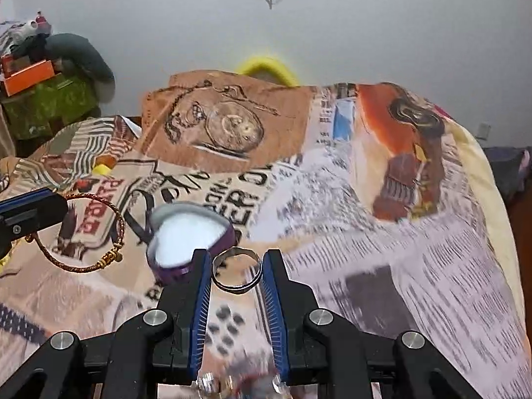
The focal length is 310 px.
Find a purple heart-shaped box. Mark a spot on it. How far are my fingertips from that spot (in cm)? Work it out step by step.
Where the fingertips would meet: pixel (234, 268), depth ≈ 12.9 cm
Purple heart-shaped box: pixel (188, 241), depth ≈ 32.9 cm
Ahead = object depth − fingertip depth = 32.9 − 12.9 = 20.0 cm
Right of the fingertips ≈ -4.9 cm
Down from the fingertips ≈ 2.5 cm
Total distance = √(ahead² + right² + down²) = √(20.0² + (-4.9)² + 2.5²) = 20.7 cm
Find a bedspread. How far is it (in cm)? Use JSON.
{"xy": [389, 253], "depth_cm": 28.4}
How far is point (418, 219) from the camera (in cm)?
33.8
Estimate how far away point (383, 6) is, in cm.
105.9
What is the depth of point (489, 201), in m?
0.394
